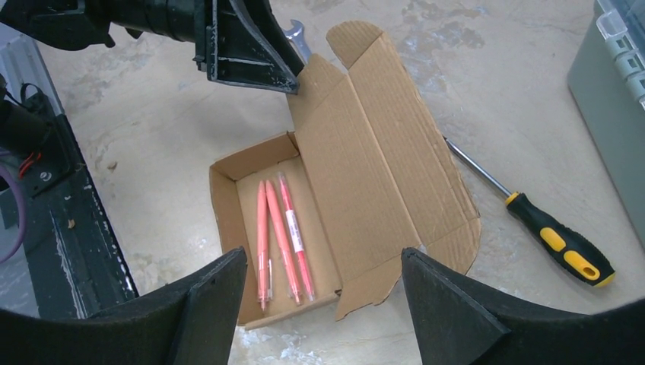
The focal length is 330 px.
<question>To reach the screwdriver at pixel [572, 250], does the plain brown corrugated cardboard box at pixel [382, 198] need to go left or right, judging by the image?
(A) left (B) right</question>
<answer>(B) right</answer>
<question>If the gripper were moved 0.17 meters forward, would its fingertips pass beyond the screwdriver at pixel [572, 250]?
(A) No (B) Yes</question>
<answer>(B) Yes</answer>
